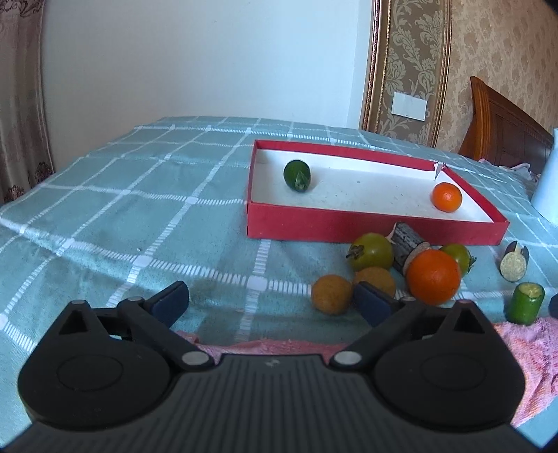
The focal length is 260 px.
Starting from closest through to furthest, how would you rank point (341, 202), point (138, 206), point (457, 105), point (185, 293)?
point (185, 293) → point (138, 206) → point (341, 202) → point (457, 105)

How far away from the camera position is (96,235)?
0.197 metres

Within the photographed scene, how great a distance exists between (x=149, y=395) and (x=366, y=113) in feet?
3.091

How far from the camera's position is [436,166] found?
0.367m

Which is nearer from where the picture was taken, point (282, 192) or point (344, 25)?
point (282, 192)

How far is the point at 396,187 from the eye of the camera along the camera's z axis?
13.02 inches

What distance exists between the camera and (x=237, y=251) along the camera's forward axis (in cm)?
20.1

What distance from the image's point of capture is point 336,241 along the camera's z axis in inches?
8.56

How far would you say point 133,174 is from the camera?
12.35 inches

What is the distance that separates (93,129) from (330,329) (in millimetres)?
1003

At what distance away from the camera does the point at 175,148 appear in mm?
407

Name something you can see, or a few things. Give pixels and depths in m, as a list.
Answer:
- large orange (433, 277): 0.146 m
- red tray (377, 225): 0.205 m
- checked cloth (140, 195): 0.265 m

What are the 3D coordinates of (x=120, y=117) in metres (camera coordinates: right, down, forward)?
(-0.534, -0.365, 0.755)

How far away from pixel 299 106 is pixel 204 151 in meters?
0.577

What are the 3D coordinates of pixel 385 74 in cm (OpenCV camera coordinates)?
(40.1, -51.5, 74.7)

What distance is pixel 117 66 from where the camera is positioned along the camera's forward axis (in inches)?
25.81

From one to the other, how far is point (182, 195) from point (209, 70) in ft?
2.201

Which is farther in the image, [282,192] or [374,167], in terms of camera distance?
[374,167]
